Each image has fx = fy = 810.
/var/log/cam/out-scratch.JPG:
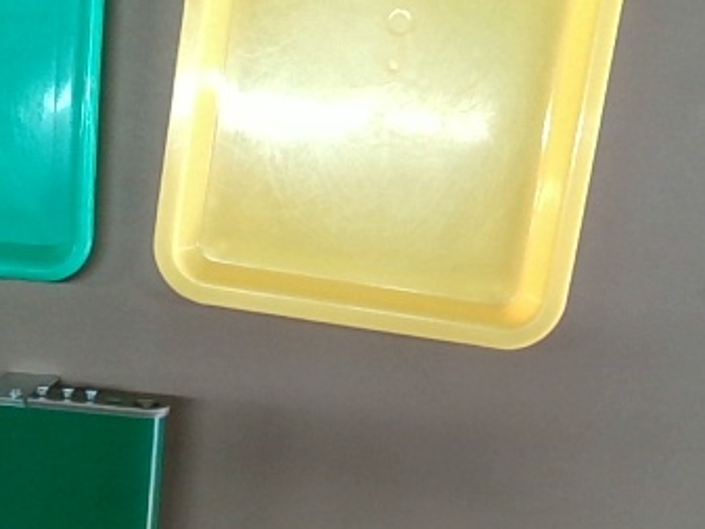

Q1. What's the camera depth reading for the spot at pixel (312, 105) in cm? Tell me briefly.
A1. It's 52.9 cm away.

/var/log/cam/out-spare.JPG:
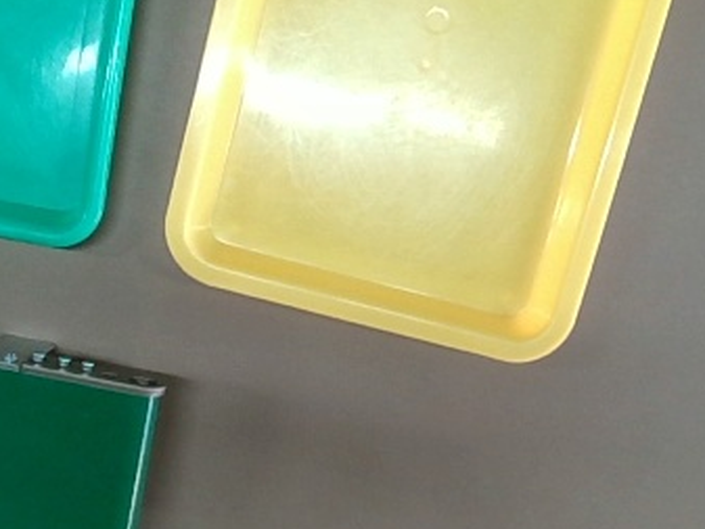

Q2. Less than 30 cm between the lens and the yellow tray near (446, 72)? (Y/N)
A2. N

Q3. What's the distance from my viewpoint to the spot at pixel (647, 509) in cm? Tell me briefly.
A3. That's 55.6 cm.

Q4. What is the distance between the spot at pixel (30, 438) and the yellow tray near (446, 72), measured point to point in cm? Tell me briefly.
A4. 33.8 cm

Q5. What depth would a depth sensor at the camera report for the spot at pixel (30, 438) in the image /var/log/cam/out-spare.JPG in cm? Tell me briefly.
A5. 47.0 cm or so.

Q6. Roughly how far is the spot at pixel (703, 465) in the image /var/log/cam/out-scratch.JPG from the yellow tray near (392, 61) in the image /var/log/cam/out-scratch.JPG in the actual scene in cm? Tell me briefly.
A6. 35.1 cm

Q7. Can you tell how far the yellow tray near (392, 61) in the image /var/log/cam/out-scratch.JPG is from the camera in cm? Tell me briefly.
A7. Around 52.8 cm.

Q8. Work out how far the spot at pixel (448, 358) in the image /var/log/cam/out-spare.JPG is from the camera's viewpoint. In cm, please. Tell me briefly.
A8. 54.1 cm or so.

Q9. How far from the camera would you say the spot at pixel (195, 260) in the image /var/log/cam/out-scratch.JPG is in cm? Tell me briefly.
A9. 52.5 cm or so.

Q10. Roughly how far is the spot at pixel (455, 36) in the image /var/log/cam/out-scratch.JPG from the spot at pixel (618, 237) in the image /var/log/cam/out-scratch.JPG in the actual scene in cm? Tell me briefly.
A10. ~17.1 cm

